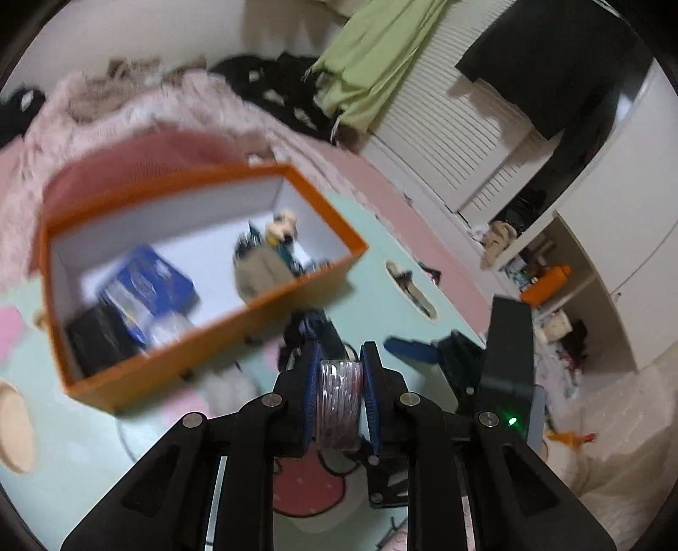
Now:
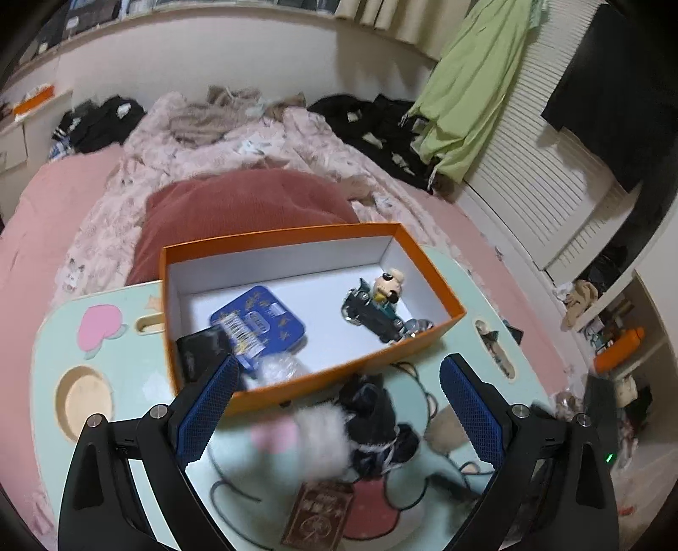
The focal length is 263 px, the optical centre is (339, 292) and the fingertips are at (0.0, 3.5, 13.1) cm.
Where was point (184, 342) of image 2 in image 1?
[72, 327]
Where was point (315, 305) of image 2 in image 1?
[204, 258]
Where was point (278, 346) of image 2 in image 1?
[167, 308]
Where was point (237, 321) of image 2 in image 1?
[122, 289]
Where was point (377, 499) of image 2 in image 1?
[315, 467]
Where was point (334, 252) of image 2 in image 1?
[221, 201]
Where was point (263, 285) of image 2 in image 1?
[147, 246]
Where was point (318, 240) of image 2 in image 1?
[199, 190]
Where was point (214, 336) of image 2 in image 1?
[100, 312]
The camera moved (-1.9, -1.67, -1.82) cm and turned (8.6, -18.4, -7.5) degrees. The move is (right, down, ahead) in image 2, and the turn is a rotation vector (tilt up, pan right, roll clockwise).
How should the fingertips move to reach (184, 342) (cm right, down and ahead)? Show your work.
Match in image 1: (72, 327)
Lens distortion: too large to triangulate
Estimated depth: about 15.6 cm
Right of the camera: about -10.7 cm
Down from the camera: about 3.4 cm
From the fingertips = (right, down, depth) - fingertips = (-10.7, 3.4, 15.6) - (0.0, 3.5, 13.1) = (-10.7, -0.1, 2.5) cm
Between the fingers? no
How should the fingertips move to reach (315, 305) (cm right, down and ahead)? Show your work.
Match in image 1: (204, 258)
Lens distortion: too large to triangulate
Estimated depth: about 25.0 cm
Right of the camera = (x - centre x) * depth / focal length = (315 - 339) * 25.0 / 263 = -2.3 cm
Down from the camera = (y - centre y) * depth / focal length = (305 - 292) * 25.0 / 263 = 1.2 cm
From the fingertips = (right, down, depth) - fingertips = (-2.3, 1.2, 25.0) - (0.0, 3.5, 13.1) = (-2.3, -2.3, 11.9) cm
Between the fingers? no
